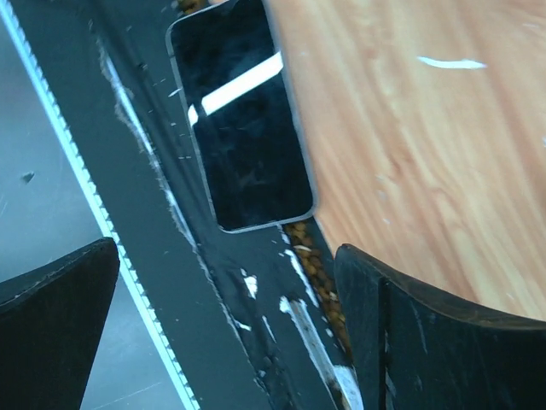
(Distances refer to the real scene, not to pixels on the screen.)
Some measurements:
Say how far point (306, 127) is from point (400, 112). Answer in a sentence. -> Going straight from point (306, 127) to point (400, 112) covers 5.7 centimeters.
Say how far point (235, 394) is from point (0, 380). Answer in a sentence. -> The distance of point (235, 394) from point (0, 380) is about 22.2 centimeters.
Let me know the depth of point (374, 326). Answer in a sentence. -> The z-distance from the camera to point (374, 326) is 10.6 centimeters.
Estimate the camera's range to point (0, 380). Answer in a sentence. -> The picture puts point (0, 380) at a depth of 7.2 centimeters.
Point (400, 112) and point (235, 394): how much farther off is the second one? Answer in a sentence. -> Subtracting the depth of point (400, 112) from that of point (235, 394) gives 3.6 centimeters.
